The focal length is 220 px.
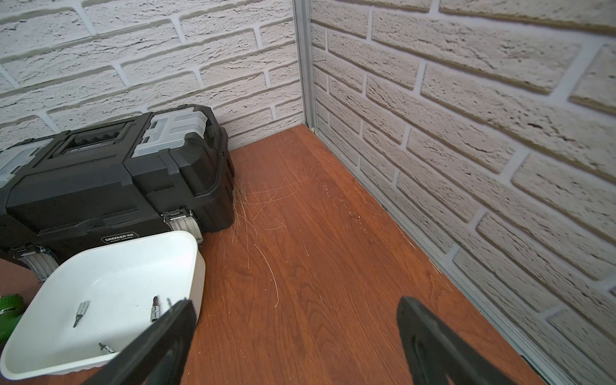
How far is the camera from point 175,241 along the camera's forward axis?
1.216 feet

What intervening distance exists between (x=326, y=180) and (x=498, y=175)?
11.64 inches

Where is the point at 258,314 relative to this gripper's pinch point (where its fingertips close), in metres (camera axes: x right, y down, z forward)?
(-0.061, 0.127, 0.234)

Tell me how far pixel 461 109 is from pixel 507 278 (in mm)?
222

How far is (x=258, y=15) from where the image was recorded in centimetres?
49.5

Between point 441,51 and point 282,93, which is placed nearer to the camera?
point 441,51

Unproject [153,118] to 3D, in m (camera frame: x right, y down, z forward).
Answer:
(-0.274, -0.125, 0.408)

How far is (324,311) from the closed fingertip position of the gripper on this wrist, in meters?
0.257

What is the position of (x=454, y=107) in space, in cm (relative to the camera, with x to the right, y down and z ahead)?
(19.7, -9.6, 27.2)

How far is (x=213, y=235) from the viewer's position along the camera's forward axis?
434 millimetres

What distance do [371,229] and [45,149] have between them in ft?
1.987

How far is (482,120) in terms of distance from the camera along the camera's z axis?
9.73 inches

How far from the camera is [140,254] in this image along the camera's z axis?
14.88 inches

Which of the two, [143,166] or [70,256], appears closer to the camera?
[143,166]

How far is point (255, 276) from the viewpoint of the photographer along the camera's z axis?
14.46 inches

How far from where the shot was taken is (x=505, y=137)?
23.3 cm

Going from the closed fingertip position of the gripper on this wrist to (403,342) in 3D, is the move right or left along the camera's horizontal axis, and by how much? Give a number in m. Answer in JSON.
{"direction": "right", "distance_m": 0.043}

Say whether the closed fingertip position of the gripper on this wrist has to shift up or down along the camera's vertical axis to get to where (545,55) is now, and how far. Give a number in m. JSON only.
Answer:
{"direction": "up", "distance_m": 0.157}

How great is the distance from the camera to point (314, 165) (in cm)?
53.4

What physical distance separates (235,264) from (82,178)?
259 mm

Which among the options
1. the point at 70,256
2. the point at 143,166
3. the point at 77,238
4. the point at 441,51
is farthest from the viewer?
the point at 70,256

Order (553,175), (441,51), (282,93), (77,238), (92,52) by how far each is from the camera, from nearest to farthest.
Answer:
(553,175) → (441,51) → (77,238) → (92,52) → (282,93)

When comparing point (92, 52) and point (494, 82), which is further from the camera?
point (92, 52)

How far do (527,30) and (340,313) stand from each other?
353 millimetres

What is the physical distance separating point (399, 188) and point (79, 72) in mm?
687

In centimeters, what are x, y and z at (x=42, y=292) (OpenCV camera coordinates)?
(-38.7, 14.6, 32.6)

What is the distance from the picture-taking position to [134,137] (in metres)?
0.367
